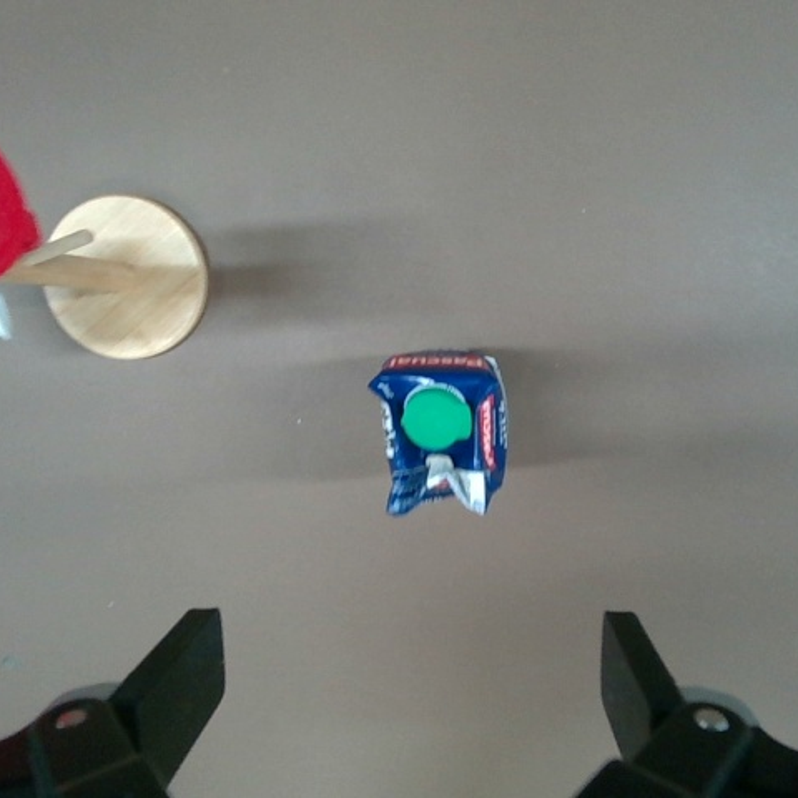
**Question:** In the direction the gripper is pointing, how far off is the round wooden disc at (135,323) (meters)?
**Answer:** It's 0.345 m.

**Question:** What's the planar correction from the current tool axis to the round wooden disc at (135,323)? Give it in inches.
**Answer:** Move the gripper 9.3 in left and 3.8 in up.

